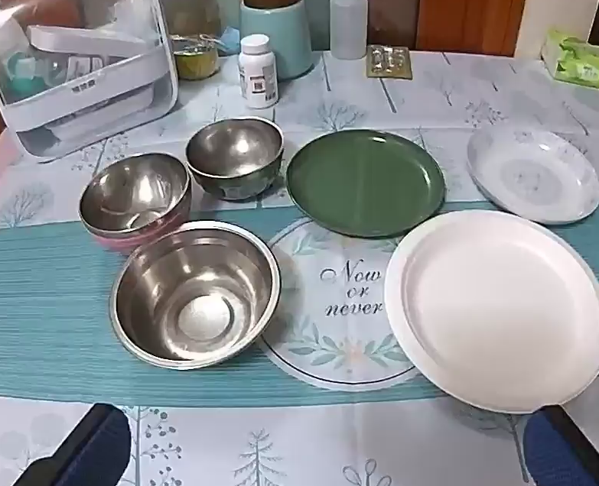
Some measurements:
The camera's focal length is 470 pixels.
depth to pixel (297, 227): 494 mm
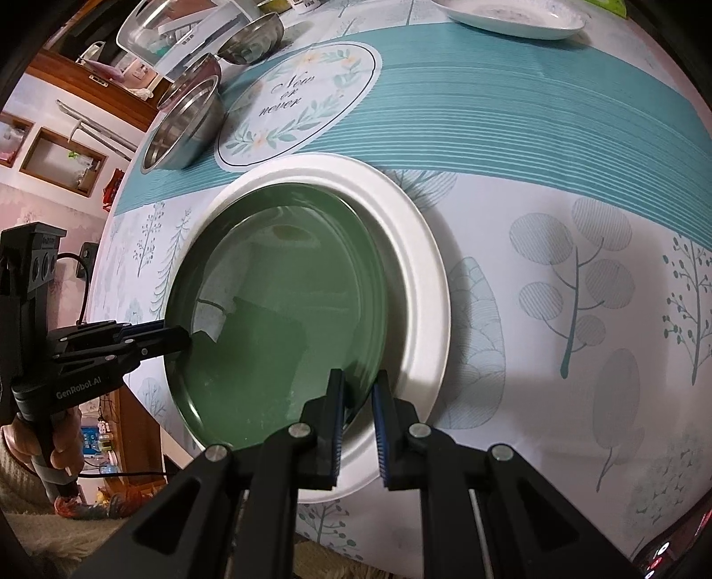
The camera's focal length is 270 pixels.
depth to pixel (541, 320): 110 mm
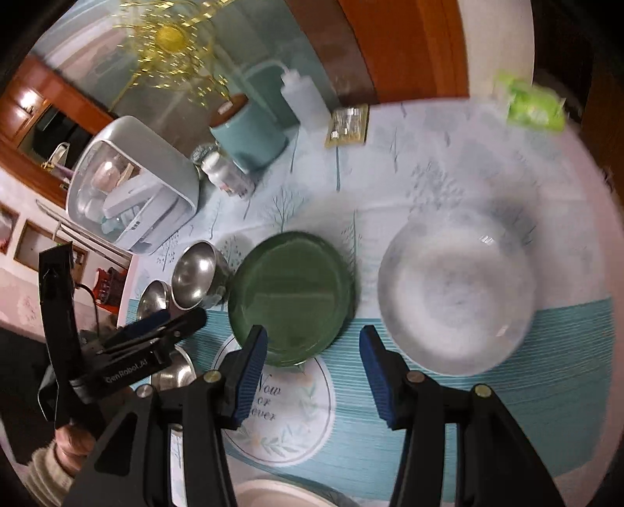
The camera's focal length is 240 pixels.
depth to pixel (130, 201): 363 mm
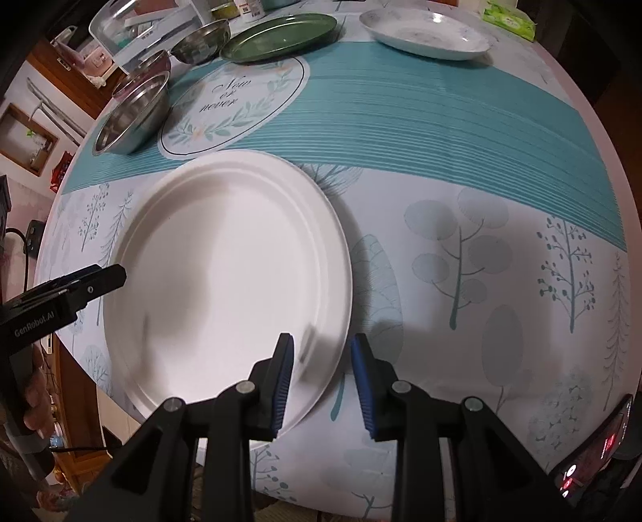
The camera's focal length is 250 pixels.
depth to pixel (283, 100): 193 mm
